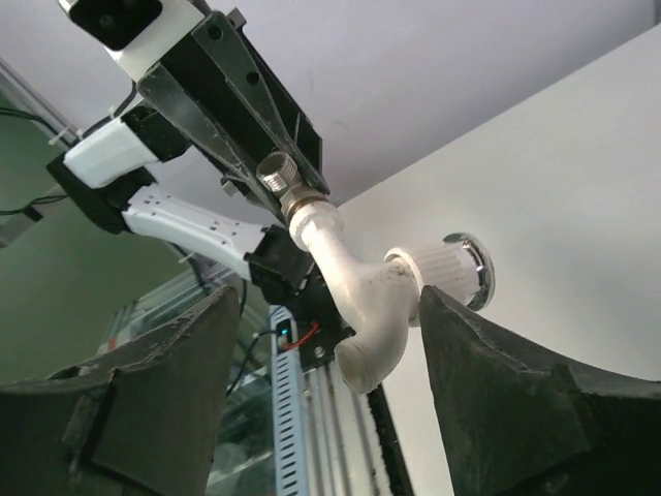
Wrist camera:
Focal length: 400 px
Range to the spot at pixel [239, 203]? roughly 836mm
Which is at a greater distance from the camera, the spot at pixel [65, 155] or the spot at pixel [331, 27]? the spot at pixel [331, 27]
What's the camera depth reading for the spot at pixel [206, 225]? roughly 535mm
From the camera's point of view, how much farther is the spot at pixel [49, 70] than the spot at pixel [270, 451]? roughly 150mm
Report the point-to-point distance between the spot at pixel [199, 203] and the spot at pixel [239, 203]. roughly 79mm
